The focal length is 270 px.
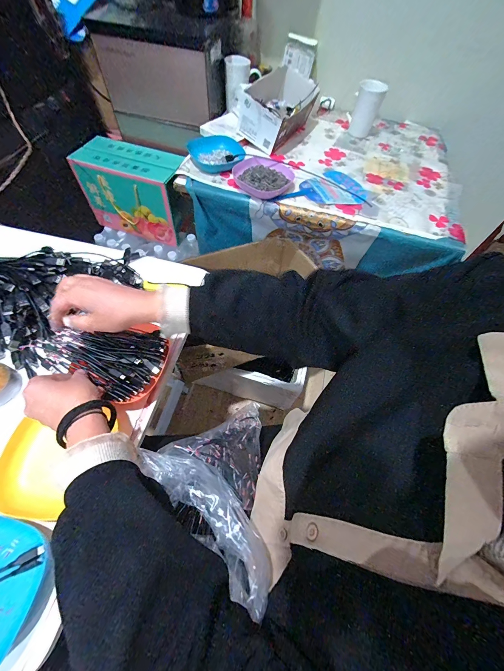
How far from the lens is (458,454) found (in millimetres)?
149

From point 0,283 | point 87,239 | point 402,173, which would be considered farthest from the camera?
point 87,239

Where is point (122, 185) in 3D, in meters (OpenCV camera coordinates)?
(-0.400, -0.465, 0.829)

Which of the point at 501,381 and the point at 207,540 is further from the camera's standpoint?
the point at 207,540

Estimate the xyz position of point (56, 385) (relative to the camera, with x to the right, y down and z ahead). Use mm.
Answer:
(-230, 58, 314)

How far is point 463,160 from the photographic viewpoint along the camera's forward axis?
738mm

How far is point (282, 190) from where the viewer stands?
0.666m

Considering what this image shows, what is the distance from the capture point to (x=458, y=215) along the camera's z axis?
69.7 cm

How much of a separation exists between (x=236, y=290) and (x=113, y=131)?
2.950 feet

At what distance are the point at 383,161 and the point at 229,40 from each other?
563 millimetres

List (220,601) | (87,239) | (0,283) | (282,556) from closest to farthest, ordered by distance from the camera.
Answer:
(220,601), (282,556), (0,283), (87,239)

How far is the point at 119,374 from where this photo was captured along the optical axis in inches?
15.46

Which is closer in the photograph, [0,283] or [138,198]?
[0,283]

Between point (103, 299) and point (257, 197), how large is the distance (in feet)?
1.564

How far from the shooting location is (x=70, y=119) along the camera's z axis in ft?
2.581

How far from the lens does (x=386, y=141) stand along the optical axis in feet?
2.780

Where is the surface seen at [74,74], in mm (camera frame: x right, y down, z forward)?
(-488, -719, 736)

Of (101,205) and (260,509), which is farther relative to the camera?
(101,205)

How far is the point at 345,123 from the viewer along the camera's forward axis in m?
0.861

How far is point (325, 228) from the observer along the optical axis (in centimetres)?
67.2

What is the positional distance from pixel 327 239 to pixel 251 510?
2.130 feet

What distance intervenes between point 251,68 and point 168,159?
1.186 feet

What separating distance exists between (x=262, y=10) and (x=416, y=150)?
0.597 meters
